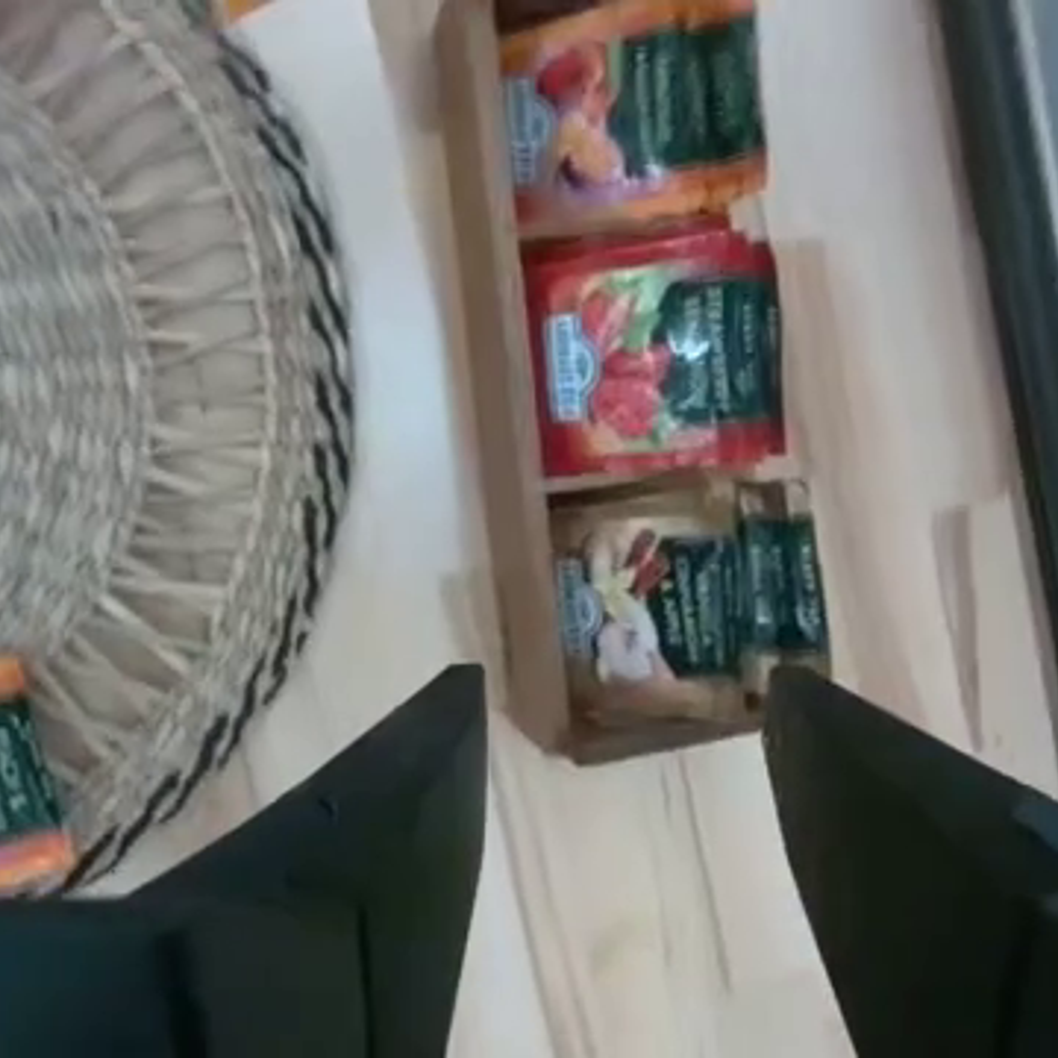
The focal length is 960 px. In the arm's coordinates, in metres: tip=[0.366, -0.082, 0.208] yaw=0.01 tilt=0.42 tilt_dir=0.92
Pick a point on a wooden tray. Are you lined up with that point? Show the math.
Wooden tray: at (512, 412)
Where the gripper would land: (397, 570)
Gap right in the image ≈ 0.028 m
Gap up in the image ≈ 0.049 m
Image right, in the arm's axes = (cos(yaw), sin(yaw)) = (cos(0.01), sin(0.01)) = (1.000, 0.010)
Image up, in the arm's axes = (-sin(yaw), cos(yaw)) = (-0.010, 1.000)
Move = gap right * image right + gap up * image up = 0.028 * (1.000, 0.010) + 0.049 * (-0.010, 1.000) = (0.028, 0.049) m
Target = tip + move = (0.366, -0.082) + (0.028, 0.049) = (0.394, -0.033) m
Distance to move = sqrt(0.028^2 + 0.049^2) = 0.056 m
Lined up (within 0.02 m)? 0.056 >= 0.02, so no
